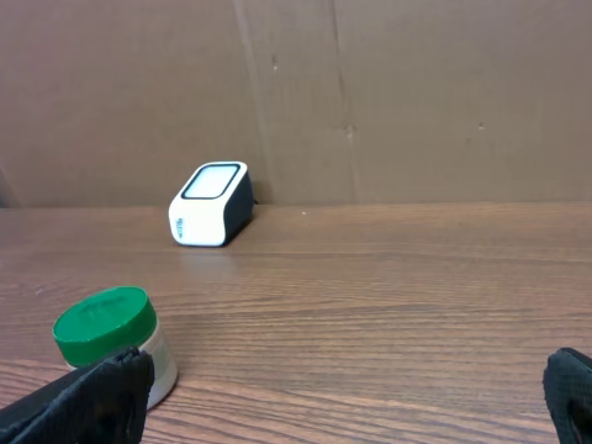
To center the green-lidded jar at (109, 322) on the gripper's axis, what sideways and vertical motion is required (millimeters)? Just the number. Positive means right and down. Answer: [-184, 120]
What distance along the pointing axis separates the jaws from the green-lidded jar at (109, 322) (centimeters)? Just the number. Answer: 16.3
